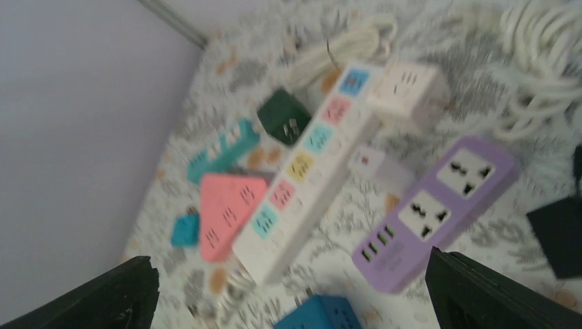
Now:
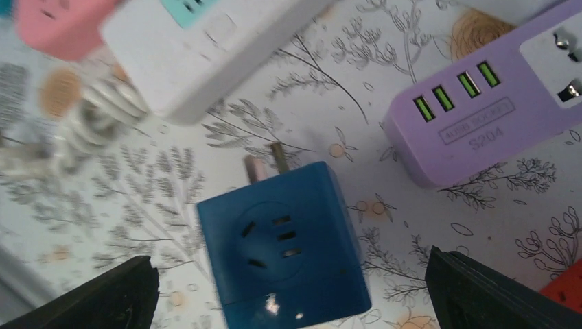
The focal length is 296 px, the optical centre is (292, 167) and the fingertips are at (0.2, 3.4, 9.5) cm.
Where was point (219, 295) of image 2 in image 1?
out of view
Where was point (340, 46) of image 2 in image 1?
[336, 226]
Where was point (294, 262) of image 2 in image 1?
out of view
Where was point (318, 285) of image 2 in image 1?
out of view
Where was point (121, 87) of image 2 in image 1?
[243, 273]
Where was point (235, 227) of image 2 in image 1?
out of view
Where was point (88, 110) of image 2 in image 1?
[230, 287]
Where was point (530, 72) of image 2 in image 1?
[406, 226]
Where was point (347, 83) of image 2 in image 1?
[344, 245]
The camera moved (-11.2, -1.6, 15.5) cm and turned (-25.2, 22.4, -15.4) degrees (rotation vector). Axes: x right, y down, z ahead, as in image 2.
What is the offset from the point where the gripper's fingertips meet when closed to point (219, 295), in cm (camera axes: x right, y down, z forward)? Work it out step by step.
Same point in image 1: out of view, so can't triangulate
Estimated depth ~ 11.7 cm
Right of the camera = (x - centre x) * depth / focal length = (219 - 292) * 11.7 / 296 = -2.9 cm
Down from the camera = (y - centre y) * depth / focal length = (295 - 167) * 11.7 / 296 = 5.1 cm
Offset = (right, down, depth) - fingertips = (-2.9, 5.1, 11.7) - (0.2, 3.4, 9.5) = (-3.1, 1.7, 2.2) cm
Would closing now pinch that exact spot? no
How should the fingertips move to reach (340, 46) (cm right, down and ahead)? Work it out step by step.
Same point in image 1: (336, 226)
Lens distortion: small
Without the rotation = (336, 226) rotated by (25.2, -22.4, 15.4) degrees = (218, 87)
Shift in x = 218 - 340 = -122 px
Pixels from centre = 218 - 292 = -74 px
Depth = (focal length * move right - pixels from centre * move ahead) / shift = (296 * (-11.2) - (-74) * 15.5) / (-122) = (-3315.2 - (-1147)) / (-122) = -2168.2 / (-122) = 17.8 cm
Right of the camera = (x - centre x) * depth / focal length = (340 - 292) * 17.8 / 296 = 2.9 cm
Down from the camera = (y - centre y) * depth / focal length = (46 - 167) * 17.8 / 296 = -7.3 cm
Offset = (right, down, depth) - fingertips = (2.9, -7.3, 17.8) - (0.2, 3.4, 9.5) = (2.7, -10.7, 8.3) cm
Would closing now pinch that exact spot? no
